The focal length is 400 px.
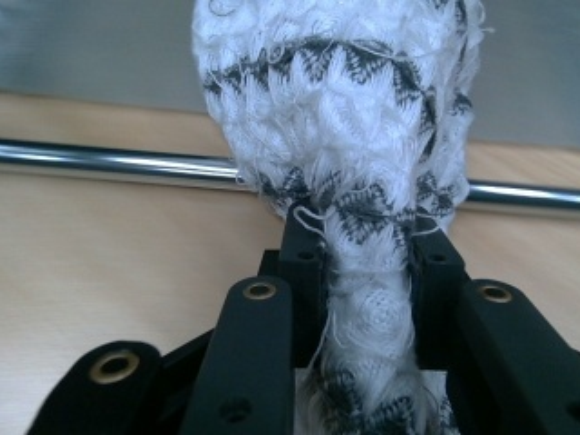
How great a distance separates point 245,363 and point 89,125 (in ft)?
0.366

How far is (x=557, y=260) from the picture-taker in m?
0.118

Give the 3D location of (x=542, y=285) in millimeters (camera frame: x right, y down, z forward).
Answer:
(77, 21, 114)

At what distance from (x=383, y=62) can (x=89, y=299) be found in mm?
94

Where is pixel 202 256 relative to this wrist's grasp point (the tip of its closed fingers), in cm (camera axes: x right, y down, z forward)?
(-4.3, 0.5, 0.3)

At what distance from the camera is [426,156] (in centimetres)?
9.1

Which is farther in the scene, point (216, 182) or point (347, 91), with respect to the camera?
point (216, 182)

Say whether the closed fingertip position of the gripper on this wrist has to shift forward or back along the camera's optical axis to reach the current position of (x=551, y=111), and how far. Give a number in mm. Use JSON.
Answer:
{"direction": "forward", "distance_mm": 39}

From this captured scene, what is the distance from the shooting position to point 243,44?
3.69 inches

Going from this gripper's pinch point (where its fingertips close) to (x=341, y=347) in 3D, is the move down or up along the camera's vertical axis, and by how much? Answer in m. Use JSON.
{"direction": "down", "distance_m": 0.020}

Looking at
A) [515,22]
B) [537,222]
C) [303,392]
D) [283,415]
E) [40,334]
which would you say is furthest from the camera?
[515,22]

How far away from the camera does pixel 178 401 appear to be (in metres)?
0.065

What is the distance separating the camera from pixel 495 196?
4.95 inches

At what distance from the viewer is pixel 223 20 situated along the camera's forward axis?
97mm

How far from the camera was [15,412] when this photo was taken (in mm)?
94

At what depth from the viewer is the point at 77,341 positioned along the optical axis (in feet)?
0.335

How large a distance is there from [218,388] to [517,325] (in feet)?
0.155

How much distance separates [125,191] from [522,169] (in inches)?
5.28

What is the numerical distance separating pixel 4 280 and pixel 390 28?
0.115 meters

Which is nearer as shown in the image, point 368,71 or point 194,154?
point 368,71

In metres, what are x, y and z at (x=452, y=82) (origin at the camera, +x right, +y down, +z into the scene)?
(0.039, -0.033, 0.092)

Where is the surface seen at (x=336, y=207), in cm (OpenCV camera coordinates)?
(1.0, -0.2, 8.6)

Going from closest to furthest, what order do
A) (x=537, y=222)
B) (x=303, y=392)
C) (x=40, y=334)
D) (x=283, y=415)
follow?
(x=283, y=415) < (x=303, y=392) < (x=40, y=334) < (x=537, y=222)

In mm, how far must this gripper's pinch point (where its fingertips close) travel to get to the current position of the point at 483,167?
61

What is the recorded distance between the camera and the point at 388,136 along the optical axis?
83 millimetres

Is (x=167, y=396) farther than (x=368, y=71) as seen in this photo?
No
